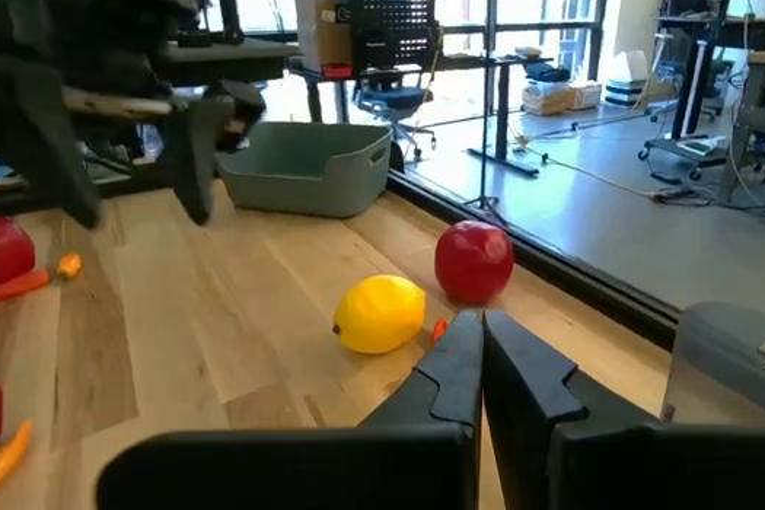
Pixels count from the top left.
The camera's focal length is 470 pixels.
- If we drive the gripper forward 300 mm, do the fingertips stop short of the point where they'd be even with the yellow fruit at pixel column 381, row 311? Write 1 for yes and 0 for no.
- 0
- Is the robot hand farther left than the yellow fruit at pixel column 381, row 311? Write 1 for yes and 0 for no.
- 0
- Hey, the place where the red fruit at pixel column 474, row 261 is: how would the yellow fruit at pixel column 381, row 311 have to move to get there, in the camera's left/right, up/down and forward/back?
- 66 mm to the right; 32 mm up; 53 mm forward
